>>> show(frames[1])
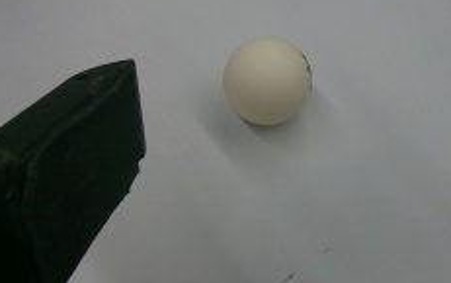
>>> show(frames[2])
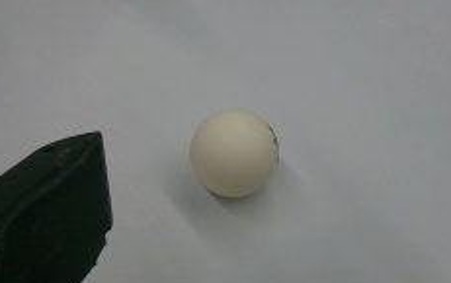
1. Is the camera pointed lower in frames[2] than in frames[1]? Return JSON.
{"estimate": "no"}
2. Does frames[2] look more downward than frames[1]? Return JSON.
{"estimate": "no"}
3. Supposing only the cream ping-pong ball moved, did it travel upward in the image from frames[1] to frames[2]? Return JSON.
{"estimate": "no"}
